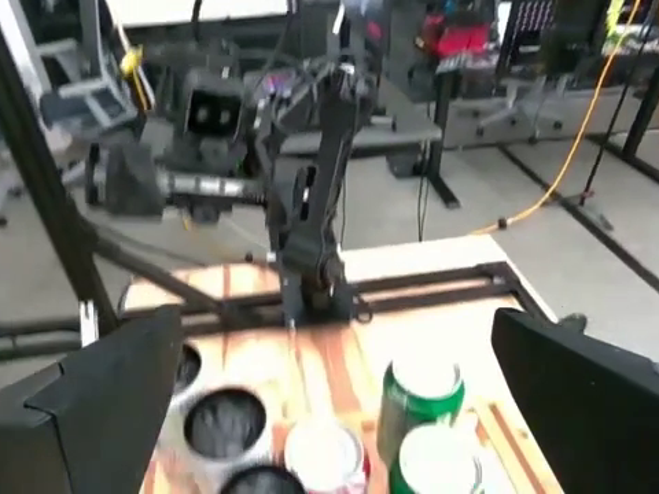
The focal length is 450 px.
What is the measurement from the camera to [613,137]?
10.856 feet

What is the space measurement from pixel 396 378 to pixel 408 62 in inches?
142.59

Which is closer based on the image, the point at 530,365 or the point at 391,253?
the point at 530,365

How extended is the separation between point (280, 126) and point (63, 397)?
48.9 centimetres

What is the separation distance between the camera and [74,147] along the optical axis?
3.238 metres

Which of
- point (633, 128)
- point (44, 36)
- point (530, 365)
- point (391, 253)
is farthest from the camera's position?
point (633, 128)

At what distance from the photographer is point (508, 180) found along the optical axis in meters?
2.907

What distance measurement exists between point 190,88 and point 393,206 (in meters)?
2.380

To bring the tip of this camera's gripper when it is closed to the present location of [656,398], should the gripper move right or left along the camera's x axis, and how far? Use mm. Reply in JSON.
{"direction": "right", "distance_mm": 42}

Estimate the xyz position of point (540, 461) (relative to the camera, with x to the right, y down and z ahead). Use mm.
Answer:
(197, 201, 424)

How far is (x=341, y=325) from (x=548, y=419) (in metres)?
0.703

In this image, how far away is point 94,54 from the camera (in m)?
2.474

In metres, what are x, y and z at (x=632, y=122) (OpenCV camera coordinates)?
(2.176, -0.896, 3.293)

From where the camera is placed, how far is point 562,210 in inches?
103.53

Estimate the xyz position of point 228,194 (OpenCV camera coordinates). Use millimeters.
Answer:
(-83, -43, 361)

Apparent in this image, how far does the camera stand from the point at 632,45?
233.4 centimetres

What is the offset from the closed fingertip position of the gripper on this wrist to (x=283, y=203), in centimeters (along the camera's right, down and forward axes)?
(-4.0, -5.1, 22.3)

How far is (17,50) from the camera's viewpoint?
8.705 feet

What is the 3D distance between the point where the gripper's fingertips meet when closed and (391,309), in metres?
0.716

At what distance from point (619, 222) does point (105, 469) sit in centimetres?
296.6

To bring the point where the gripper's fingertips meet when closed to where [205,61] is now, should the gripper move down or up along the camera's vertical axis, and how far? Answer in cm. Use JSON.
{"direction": "up", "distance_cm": 18.1}

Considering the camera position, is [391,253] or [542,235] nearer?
[391,253]

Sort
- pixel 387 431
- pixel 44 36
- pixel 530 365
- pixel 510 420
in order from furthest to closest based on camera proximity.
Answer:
1. pixel 44 36
2. pixel 510 420
3. pixel 387 431
4. pixel 530 365

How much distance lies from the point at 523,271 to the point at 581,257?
0.345 meters

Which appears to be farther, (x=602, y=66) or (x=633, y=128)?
(x=633, y=128)

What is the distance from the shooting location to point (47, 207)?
22.42 inches

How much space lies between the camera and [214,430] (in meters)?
0.283
